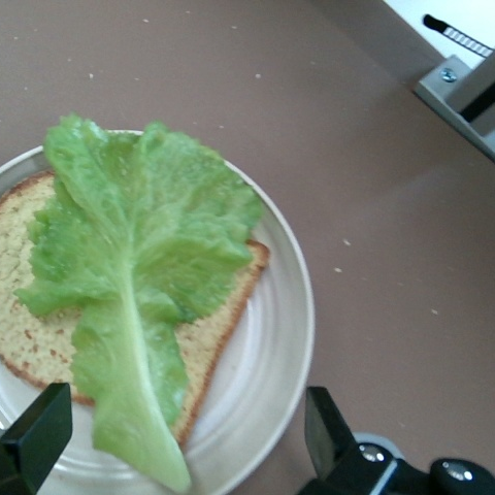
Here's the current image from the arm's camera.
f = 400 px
### To get my fingers lined up with the lettuce leaf located at <140, 234>, which way and how far do I move sideways?
Left: 1.0 inches.

### How far is the brown bread slice located at <33, 345> from the end of the gripper fingers?
3.3 inches.

### Approach-axis distance from fingertips to the lettuce leaf located at <140, 234>, please.
1.2 inches.

